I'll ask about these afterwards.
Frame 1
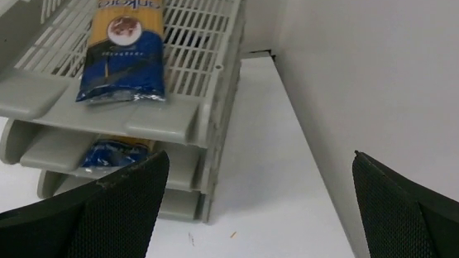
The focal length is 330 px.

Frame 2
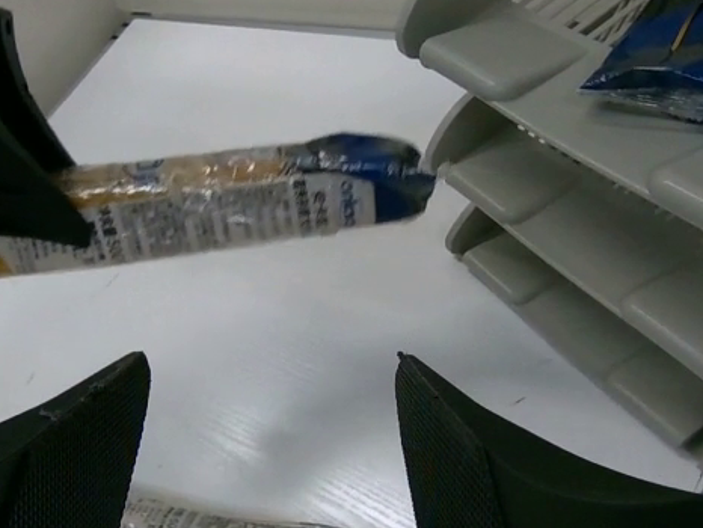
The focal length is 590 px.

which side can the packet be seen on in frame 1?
left

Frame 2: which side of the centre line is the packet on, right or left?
left

